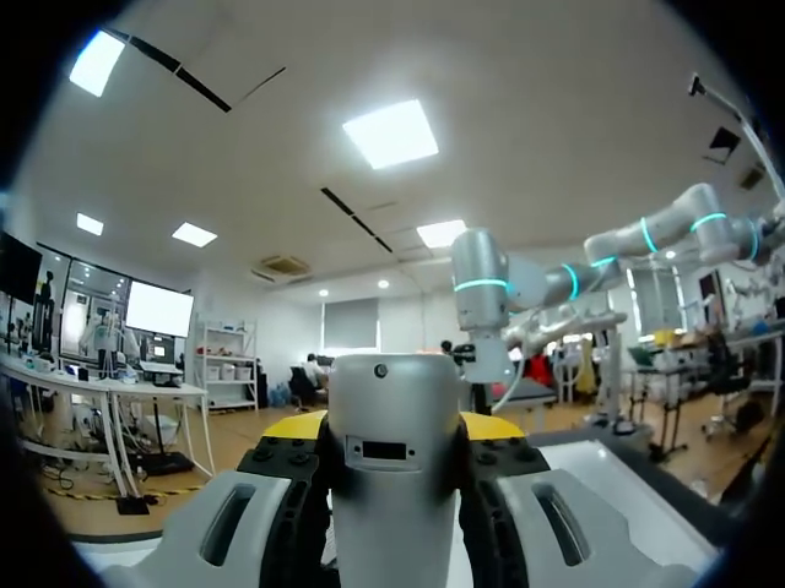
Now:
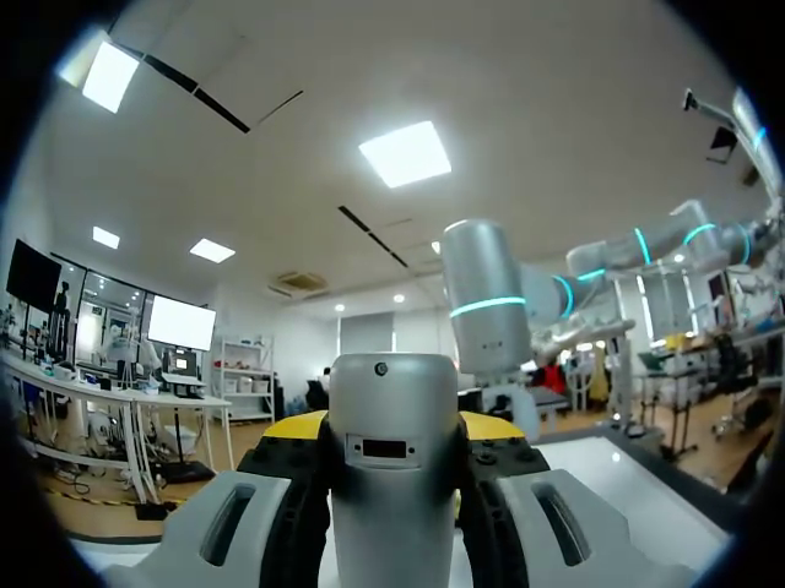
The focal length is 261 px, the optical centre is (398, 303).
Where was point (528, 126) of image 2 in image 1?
[521, 110]
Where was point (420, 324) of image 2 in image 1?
[404, 310]
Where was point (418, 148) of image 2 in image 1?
[404, 128]
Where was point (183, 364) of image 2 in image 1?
[161, 351]
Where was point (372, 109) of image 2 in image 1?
[357, 87]
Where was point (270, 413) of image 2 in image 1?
[253, 401]
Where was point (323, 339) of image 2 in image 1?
[306, 324]
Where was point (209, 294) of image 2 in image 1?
[191, 280]
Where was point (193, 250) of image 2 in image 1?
[175, 234]
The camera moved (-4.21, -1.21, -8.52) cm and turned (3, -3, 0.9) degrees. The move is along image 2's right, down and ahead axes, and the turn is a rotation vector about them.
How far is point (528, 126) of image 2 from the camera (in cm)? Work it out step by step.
In image 1: (521, 110)
Lens distortion: too large to triangulate
Estimated depth ≈ 150.9 cm
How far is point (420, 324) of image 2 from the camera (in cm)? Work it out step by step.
In image 1: (404, 310)
Lens distortion: small
Corrected for the turn = (404, 310) rotated by (-3, 3, -0.9) degrees = (418, 324)
Disparity in x = 418 − 420 = -2 px, too small to triangulate
Estimated depth ≈ 530.8 cm
